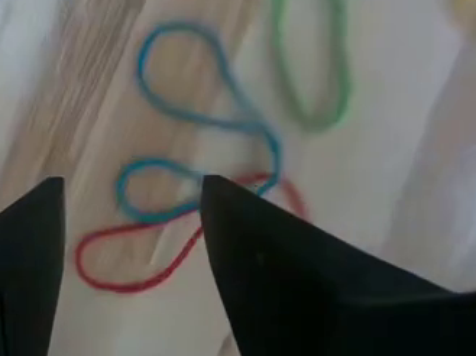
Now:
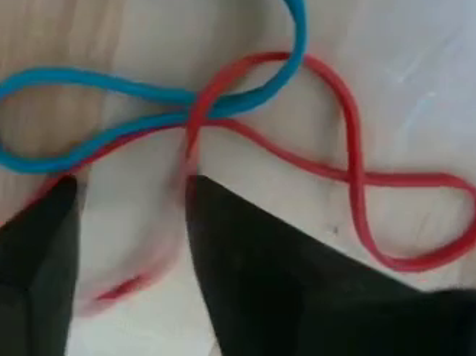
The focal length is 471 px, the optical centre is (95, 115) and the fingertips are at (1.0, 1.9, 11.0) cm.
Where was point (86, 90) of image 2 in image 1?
[173, 175]
